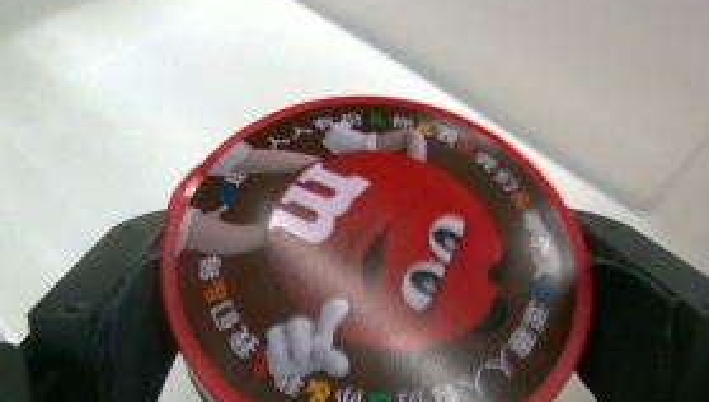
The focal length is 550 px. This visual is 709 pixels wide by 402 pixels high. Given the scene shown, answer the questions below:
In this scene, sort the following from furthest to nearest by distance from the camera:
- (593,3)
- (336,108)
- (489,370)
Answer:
(593,3), (336,108), (489,370)

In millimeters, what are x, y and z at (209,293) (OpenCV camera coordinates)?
(-19, 12, 70)

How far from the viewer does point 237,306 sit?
0.225 ft

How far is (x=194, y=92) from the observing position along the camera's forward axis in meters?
0.244

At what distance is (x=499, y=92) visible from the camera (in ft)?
0.762

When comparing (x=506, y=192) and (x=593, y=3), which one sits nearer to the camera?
(x=506, y=192)

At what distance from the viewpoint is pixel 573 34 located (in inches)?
7.94

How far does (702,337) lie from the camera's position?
67 millimetres

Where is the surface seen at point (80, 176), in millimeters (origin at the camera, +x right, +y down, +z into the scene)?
(-107, -9, 212)

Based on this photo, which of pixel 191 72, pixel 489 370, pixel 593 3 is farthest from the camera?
pixel 191 72

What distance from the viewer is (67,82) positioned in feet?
0.801

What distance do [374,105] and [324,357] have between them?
40 millimetres

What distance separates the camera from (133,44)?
0.263 m

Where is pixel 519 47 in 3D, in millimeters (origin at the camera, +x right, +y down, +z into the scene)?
(63, -59, 218)

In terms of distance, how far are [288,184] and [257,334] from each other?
22mm

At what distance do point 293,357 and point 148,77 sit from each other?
21.6 centimetres

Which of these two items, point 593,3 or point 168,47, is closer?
point 593,3

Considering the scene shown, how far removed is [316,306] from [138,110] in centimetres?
19.6

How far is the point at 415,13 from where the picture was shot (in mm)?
244

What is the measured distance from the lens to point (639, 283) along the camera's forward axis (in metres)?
0.077

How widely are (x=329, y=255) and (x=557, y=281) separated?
3.1 cm

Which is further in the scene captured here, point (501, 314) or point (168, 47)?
point (168, 47)

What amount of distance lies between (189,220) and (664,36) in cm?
17.0
